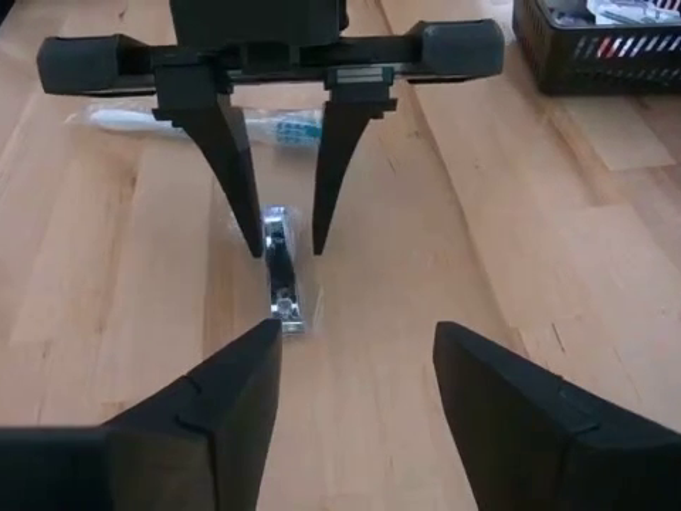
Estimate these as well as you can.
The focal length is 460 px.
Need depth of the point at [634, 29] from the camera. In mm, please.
271 mm
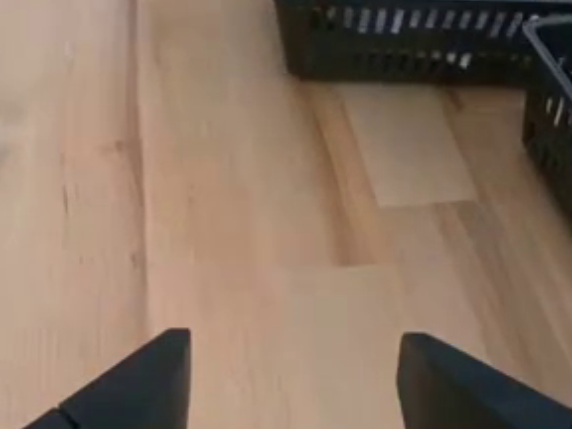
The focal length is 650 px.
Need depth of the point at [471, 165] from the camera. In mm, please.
277 mm
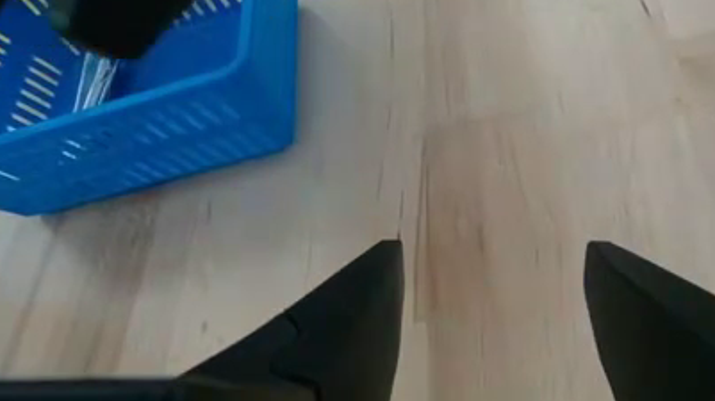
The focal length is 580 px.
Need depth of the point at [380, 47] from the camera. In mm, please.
241 mm
